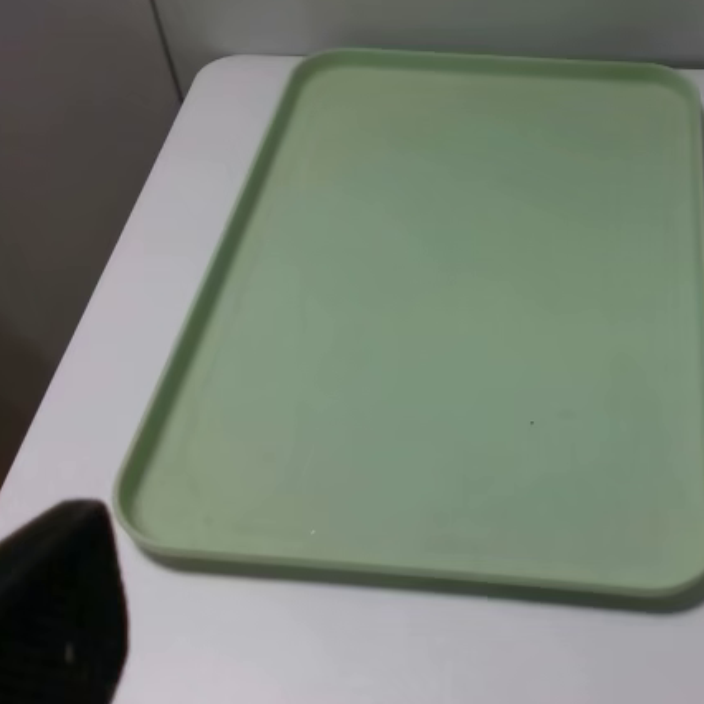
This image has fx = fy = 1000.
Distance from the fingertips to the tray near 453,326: 0.40 m.
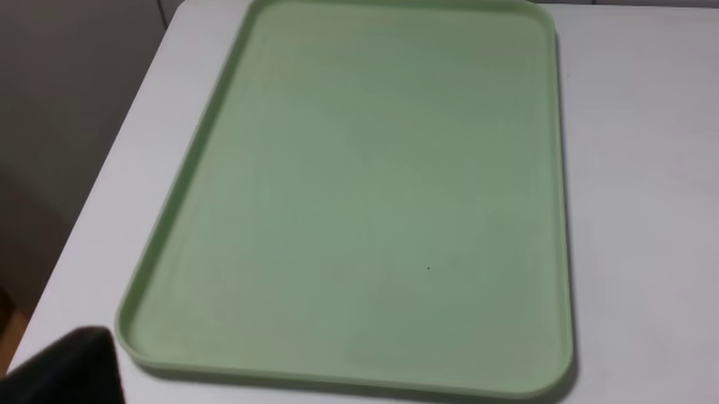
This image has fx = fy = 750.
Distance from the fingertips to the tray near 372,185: 0.41 m.
